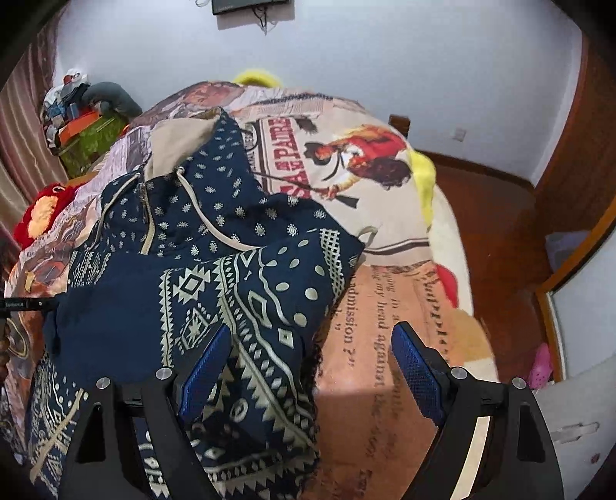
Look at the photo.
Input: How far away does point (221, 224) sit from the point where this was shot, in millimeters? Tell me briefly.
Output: I'd estimate 218 millimetres.
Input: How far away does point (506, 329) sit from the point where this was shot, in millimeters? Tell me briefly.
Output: I'd estimate 735 millimetres.
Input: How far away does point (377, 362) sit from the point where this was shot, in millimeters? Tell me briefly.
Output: I'd estimate 136 millimetres.
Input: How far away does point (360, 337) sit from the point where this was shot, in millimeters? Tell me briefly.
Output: I'd estimate 147 millimetres.
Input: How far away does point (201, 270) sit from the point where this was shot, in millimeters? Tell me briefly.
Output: I'd estimate 186 millimetres.
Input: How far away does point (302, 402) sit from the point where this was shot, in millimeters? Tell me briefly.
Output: I'd estimate 109 millimetres.
